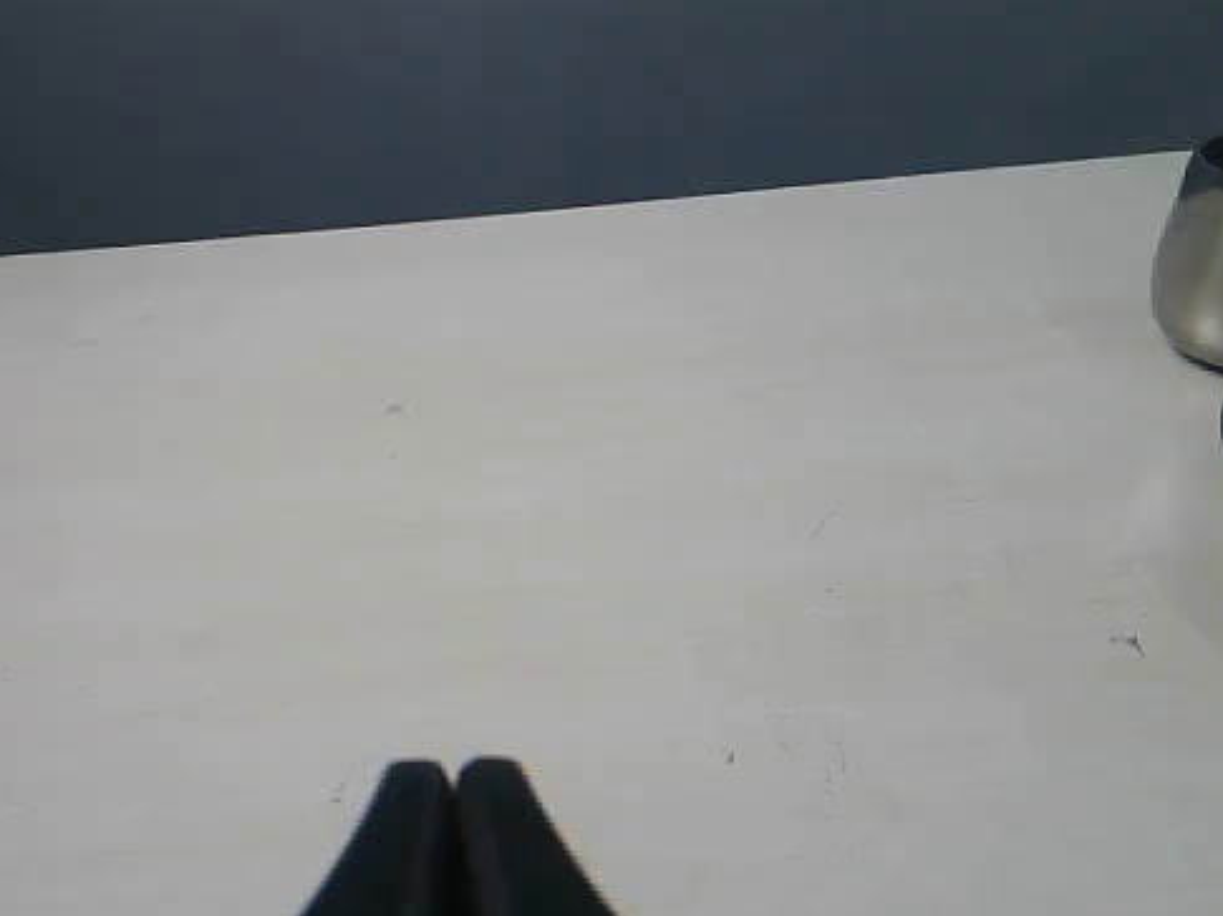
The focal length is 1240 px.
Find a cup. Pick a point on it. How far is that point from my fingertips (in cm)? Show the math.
Where the fingertips would meet: at (453, 855), depth ≈ 12.0 cm
Cup: at (1204, 253), depth ≈ 49.2 cm
Ahead = object depth − fingertip depth = 49.2 − 12.0 = 37.2 cm
Right of the fingertips ≈ 29.9 cm
Down from the fingertips ≈ -13.8 cm
Straight-line distance = √(ahead² + right² + down²) = √(37.2² + 29.9² + (-13.8)²) = 49.7 cm
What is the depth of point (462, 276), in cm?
64.1
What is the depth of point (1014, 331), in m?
0.549
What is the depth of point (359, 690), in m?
0.395
